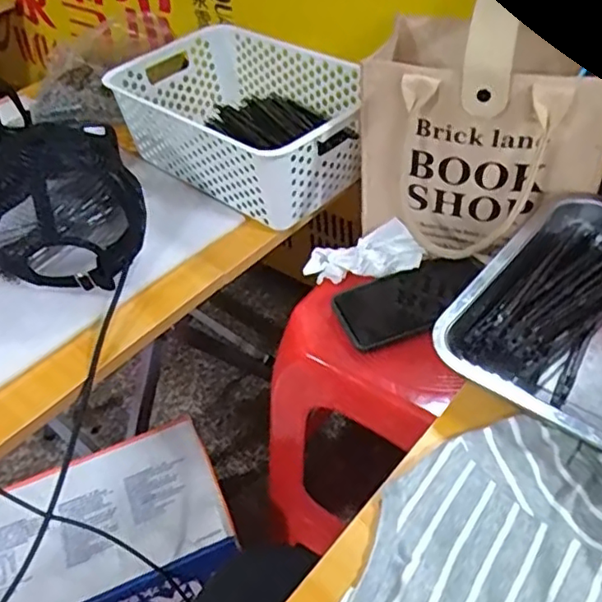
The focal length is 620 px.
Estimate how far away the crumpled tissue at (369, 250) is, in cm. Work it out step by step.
Opposite edges: (304, 275), (411, 235)
Real size ≈ 12.6 cm
Size in pixels = √((411 - 304)² + (275 - 235)²) = 114 px
Distance = focal length · real size / size in pixels = 620 · 12.6 / 114 = 68.5 cm
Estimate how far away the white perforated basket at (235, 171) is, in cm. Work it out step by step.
Opposite edges: (101, 80), (360, 80)
Real size ≈ 32.0 cm
Size in pixels = 360 - 101 = 259 px
Distance = focal length · real size / size in pixels = 620 · 32.0 / 259 = 76.6 cm
